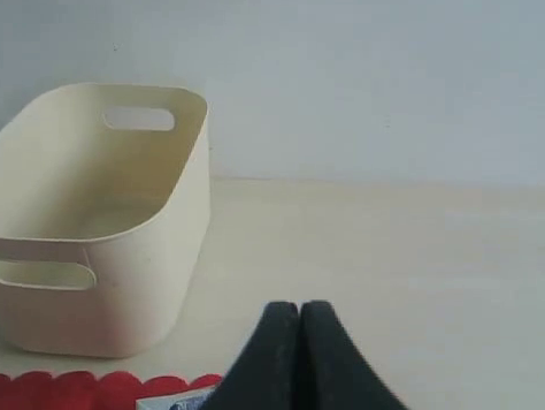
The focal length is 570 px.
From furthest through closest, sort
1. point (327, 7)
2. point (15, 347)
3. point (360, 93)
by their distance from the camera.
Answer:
point (360, 93), point (327, 7), point (15, 347)

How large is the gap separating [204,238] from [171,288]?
0.14 meters

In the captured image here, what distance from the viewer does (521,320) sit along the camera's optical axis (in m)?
0.52

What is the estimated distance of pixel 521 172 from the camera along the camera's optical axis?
661 mm

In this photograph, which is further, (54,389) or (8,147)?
(8,147)

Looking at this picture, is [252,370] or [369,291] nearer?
[252,370]

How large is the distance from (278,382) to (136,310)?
39.3cm

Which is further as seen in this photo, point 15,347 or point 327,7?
point 327,7

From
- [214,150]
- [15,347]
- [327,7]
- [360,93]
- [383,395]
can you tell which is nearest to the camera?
[383,395]

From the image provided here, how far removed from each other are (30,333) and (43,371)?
0.04 metres

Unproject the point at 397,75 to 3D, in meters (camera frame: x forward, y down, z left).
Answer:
(0.595, -0.138, -0.133)

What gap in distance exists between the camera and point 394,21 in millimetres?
558

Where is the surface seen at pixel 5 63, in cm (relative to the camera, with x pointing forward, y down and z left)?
(63.1, -15.4, 29.1)

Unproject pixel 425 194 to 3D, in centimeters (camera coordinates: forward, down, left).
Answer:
(66.6, -1.3, -18.2)

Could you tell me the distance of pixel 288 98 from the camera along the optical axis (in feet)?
2.05

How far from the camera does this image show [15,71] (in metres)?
0.64

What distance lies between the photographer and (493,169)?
0.66m

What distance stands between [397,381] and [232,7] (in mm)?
383

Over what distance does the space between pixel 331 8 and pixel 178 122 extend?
0.643 ft

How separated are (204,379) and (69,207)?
10.14 inches

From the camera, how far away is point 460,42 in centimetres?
56.6

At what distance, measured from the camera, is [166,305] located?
48.2 centimetres

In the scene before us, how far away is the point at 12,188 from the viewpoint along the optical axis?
1.719 feet
